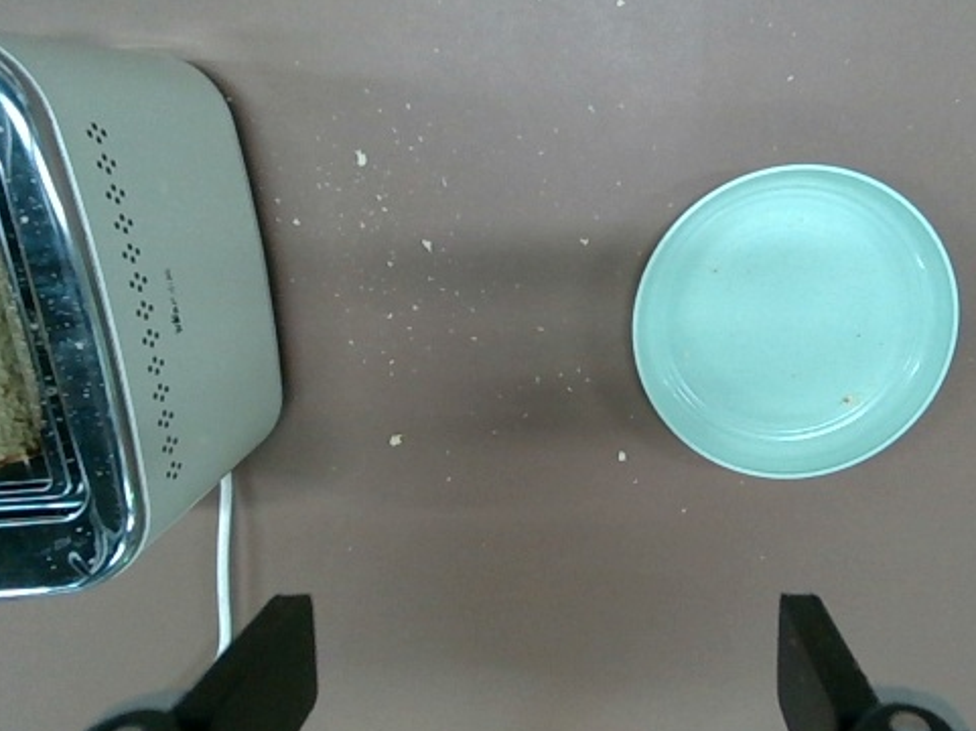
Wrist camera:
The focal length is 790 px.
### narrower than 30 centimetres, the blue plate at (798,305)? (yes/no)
Yes.

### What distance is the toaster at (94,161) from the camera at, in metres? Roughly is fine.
Roughly 0.33 metres.

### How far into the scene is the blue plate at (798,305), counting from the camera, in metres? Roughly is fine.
Roughly 0.50 metres.

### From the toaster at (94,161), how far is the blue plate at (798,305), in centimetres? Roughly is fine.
Roughly 38 centimetres.

